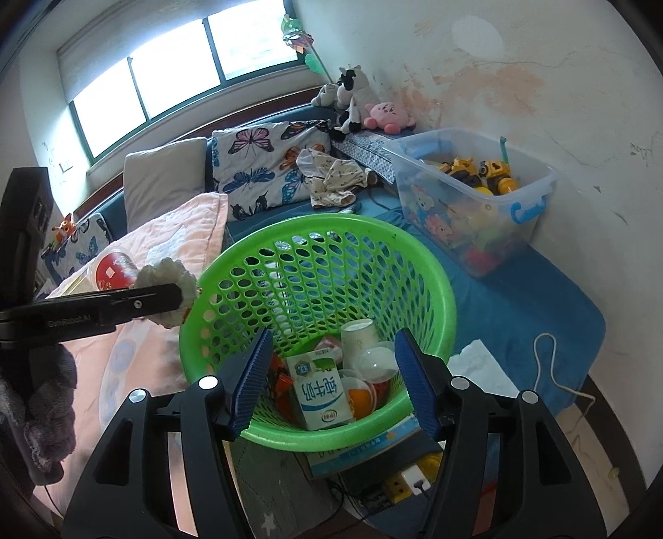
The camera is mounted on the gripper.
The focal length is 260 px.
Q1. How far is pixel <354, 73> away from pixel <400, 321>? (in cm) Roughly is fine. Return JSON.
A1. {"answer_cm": 114}

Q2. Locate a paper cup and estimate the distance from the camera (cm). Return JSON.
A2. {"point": [358, 338], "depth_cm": 37}

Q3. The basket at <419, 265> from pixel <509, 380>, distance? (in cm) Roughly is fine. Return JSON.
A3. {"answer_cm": 35}

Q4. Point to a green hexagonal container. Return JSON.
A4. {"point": null}

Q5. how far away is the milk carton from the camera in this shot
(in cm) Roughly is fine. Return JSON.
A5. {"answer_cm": 31}

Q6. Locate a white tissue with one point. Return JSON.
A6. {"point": [478, 365]}

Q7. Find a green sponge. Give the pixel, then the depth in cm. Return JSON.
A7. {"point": null, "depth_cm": null}

